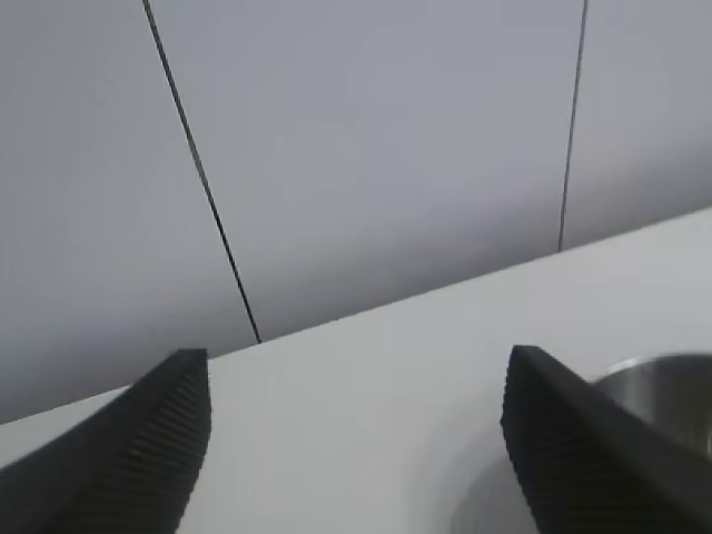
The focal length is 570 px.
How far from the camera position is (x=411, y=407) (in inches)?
19.40

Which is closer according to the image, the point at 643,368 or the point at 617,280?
the point at 643,368

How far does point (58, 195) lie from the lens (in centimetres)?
50.5

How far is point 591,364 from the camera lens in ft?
1.67

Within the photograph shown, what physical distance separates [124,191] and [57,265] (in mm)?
99

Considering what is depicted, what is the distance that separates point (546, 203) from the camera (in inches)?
27.10

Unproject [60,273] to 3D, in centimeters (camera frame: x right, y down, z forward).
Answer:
(-28.6, 2.0, 54.7)

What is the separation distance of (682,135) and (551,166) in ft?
0.57

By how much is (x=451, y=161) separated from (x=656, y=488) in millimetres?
562

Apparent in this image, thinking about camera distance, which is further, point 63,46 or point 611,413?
point 63,46

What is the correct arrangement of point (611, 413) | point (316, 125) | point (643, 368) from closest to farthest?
point (611, 413), point (643, 368), point (316, 125)

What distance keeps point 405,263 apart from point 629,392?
1.052 feet

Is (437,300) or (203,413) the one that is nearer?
(203,413)

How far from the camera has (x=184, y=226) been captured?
55.9 cm

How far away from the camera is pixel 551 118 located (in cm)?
62.3

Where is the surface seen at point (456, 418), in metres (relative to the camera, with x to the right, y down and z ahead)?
(0.078, 0.138, 0.477)

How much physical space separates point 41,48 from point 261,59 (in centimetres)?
16.7

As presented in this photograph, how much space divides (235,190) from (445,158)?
22.1 centimetres

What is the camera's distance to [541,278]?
1.997 ft

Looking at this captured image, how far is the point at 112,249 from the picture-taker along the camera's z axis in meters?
0.55

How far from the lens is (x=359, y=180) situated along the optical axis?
59.3cm

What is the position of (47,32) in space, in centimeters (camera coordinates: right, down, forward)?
(-23.8, -16.6, 43.8)

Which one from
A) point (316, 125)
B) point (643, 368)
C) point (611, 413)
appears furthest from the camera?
point (316, 125)
